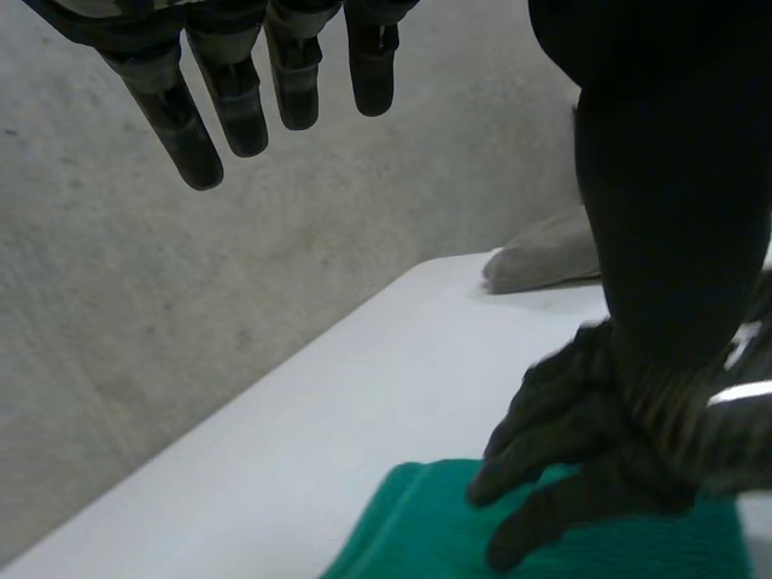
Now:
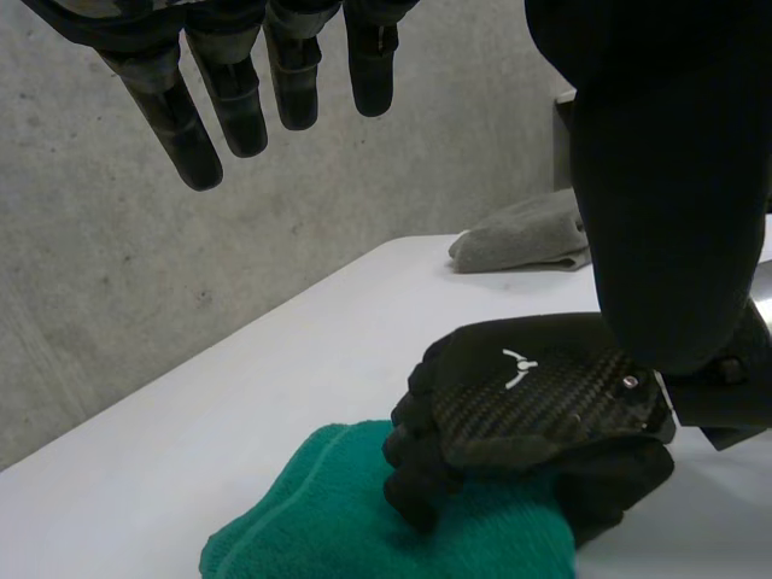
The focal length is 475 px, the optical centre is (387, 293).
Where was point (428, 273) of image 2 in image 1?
[463, 295]
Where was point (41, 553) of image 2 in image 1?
out of view
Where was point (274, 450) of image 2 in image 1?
[327, 493]
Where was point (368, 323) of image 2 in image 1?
[408, 353]
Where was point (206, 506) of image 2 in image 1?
[265, 555]
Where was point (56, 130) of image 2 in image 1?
[96, 190]
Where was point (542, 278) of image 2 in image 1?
[582, 293]
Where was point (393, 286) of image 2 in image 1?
[429, 311]
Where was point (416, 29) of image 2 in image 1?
[428, 52]
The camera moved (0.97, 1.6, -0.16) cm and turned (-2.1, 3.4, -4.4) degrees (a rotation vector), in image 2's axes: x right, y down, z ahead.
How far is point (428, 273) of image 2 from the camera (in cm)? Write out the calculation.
In image 1: (463, 295)
Lens distortion: small
Without the rotation = (463, 295) rotated by (2.1, -3.4, 4.4) degrees = (435, 282)
Disparity in y = 282 - 273 = 9 px, too small to triangulate
Depth by eye ~ 74.2 cm
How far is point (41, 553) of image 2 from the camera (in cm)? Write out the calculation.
In image 1: out of view, so can't triangulate
Depth by eye ~ 38.2 cm
